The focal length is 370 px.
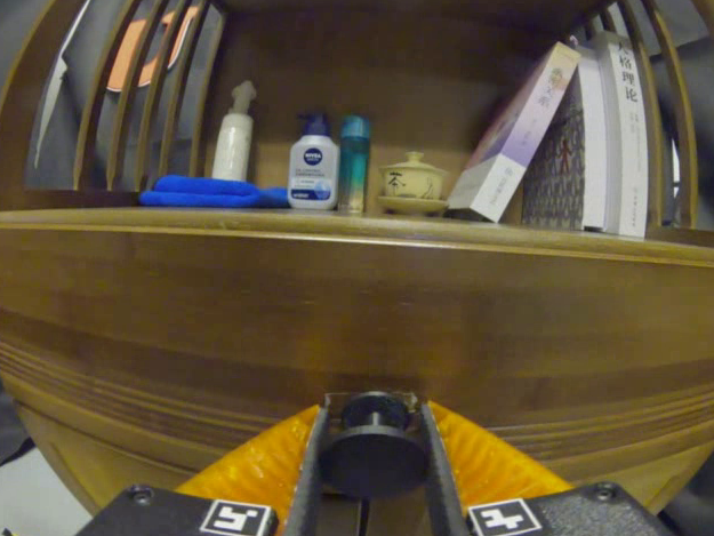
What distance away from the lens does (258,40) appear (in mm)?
431

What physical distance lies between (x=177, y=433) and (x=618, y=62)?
1.676 ft

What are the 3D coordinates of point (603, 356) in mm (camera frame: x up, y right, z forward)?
(-45, 108, 131)

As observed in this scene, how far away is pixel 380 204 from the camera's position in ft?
1.36

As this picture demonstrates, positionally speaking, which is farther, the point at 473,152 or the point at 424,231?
the point at 473,152

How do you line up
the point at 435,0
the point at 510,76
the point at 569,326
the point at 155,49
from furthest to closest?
the point at 510,76 → the point at 435,0 → the point at 155,49 → the point at 569,326

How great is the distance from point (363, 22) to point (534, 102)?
31.8 centimetres

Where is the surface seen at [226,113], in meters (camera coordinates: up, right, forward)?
(0.248, -0.187, 0.453)

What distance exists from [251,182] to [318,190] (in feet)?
0.36

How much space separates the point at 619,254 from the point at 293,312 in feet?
0.45

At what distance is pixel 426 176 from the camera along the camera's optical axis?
15.27 inches

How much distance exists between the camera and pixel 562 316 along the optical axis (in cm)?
12.9

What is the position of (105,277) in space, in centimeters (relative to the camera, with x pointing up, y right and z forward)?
(-0.5, -11.6, 14.0)

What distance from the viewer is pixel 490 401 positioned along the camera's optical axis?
0.452 feet

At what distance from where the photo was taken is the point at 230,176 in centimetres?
42.3

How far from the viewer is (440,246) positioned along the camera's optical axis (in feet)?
0.42

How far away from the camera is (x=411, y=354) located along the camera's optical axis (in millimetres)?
136

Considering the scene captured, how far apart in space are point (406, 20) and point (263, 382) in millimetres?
558

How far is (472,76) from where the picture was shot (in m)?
0.43

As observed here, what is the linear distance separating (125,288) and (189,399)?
0.212 ft

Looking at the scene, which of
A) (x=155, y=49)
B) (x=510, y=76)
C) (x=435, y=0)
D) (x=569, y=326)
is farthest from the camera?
(x=510, y=76)

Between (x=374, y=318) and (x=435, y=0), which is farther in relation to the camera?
(x=435, y=0)

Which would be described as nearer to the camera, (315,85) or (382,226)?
(382,226)
